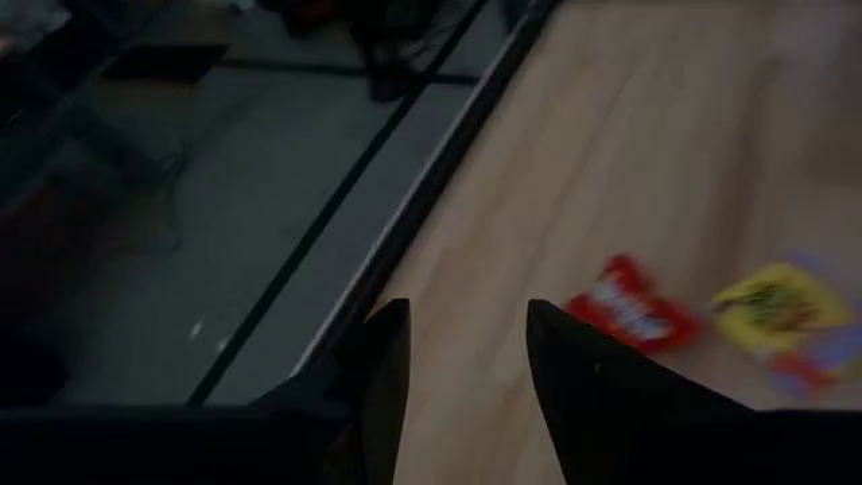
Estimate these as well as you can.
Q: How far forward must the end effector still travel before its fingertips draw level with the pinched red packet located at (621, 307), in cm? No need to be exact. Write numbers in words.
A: Twenty centimetres.
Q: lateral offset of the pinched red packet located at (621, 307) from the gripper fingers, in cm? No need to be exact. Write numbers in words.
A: Right thirteen centimetres.
